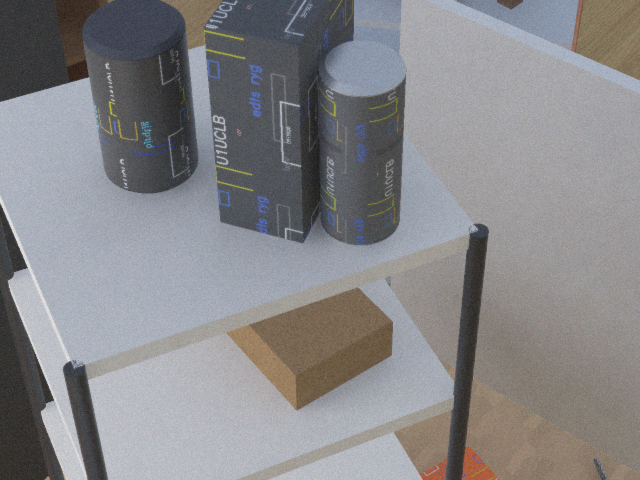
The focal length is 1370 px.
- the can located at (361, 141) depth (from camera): 0.832 metres
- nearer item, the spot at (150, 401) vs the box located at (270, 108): the box located at (270, 108)
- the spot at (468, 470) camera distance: 1.333 metres
